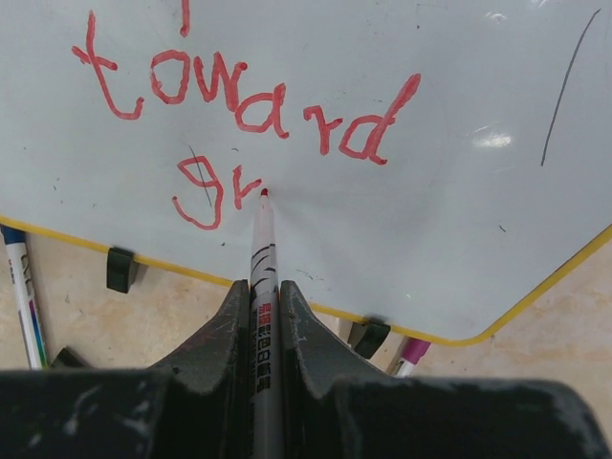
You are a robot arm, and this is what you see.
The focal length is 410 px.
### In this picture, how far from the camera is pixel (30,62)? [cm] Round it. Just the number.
15

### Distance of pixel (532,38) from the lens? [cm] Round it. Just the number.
14

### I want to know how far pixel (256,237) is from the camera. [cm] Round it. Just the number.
16

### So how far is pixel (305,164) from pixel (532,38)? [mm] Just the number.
90

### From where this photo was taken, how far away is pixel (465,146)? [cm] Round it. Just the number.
17

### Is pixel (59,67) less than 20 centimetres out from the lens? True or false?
true

